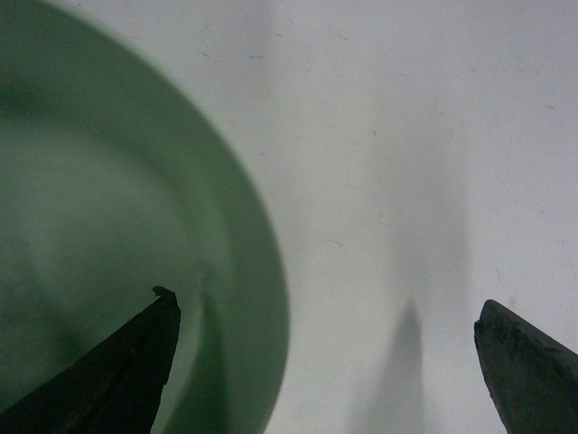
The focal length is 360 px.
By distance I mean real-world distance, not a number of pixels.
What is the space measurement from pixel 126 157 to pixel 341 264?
0.069 metres

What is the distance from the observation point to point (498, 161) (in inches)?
5.34

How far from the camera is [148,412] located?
8.1 centimetres

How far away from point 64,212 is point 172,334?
1.67 inches

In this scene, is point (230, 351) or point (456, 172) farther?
point (456, 172)

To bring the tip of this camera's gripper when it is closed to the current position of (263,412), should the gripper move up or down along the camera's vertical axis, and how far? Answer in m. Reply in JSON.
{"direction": "down", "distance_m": 0.024}

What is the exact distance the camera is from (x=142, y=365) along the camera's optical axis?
77 millimetres

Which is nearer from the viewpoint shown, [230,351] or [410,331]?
[230,351]

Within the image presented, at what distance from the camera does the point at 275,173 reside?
10.7 centimetres

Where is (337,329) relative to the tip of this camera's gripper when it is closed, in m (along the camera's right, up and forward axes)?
(0.004, -0.010, 0.012)

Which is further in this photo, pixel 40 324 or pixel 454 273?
pixel 454 273

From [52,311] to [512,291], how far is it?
0.146 meters

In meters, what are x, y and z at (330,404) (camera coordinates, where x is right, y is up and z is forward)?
(0.010, -0.056, 0.111)

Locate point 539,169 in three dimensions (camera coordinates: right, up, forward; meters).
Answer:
(0.096, 0.022, 0.141)

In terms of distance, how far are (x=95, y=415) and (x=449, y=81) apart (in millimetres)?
140

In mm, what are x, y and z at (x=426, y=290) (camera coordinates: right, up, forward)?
(44, -22, 122)

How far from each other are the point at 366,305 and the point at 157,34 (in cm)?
9.9

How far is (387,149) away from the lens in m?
0.120

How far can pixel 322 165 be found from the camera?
4.44 inches

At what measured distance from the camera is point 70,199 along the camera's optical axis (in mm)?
92

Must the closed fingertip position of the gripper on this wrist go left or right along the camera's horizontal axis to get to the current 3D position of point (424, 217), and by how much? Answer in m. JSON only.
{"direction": "right", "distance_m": 0.035}

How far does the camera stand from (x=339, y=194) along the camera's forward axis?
0.114 m

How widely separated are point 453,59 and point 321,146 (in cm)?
6.3

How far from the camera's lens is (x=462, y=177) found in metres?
0.130

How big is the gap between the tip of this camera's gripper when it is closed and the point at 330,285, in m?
0.013
